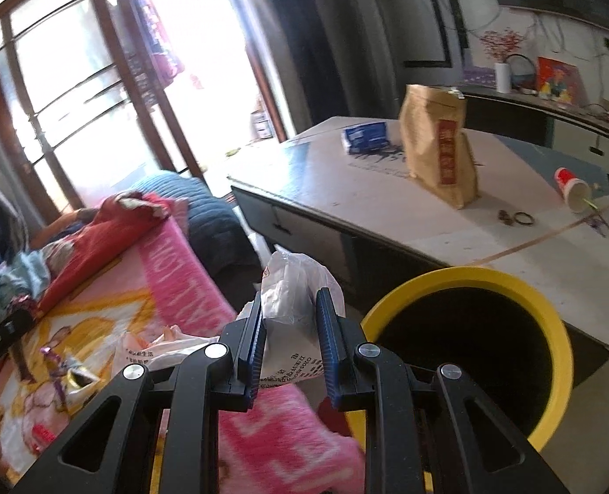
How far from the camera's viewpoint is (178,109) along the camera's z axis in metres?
1.935

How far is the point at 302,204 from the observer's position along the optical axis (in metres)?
0.715

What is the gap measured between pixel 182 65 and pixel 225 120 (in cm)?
81.5

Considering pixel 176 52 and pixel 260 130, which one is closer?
pixel 176 52

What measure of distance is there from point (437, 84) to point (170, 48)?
217.3 centimetres

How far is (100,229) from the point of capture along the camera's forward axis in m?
0.511

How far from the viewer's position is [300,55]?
1441 millimetres

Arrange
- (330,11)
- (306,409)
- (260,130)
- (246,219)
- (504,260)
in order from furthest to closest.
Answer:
(260,130) > (330,11) > (246,219) > (504,260) > (306,409)

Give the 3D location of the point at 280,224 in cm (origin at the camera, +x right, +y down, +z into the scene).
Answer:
(-8.1, -7.6, 91.3)

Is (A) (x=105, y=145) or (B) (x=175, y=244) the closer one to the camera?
(B) (x=175, y=244)

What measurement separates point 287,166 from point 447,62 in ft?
5.558

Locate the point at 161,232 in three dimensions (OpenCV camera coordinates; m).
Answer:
(-0.299, -0.028, 0.510)

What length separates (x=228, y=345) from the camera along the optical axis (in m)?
0.083

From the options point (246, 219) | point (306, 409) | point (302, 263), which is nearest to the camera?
point (302, 263)

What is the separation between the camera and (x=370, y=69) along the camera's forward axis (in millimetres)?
1676

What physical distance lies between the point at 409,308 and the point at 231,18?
6.738ft

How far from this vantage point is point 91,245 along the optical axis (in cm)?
47.8

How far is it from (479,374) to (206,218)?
2.498 feet

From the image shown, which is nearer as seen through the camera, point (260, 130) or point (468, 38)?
point (468, 38)

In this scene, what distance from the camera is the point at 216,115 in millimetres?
2274

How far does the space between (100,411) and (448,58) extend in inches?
91.94

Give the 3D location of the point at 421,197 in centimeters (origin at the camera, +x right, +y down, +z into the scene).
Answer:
(27.9, -11.4, 59.1)

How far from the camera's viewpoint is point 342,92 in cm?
178.5
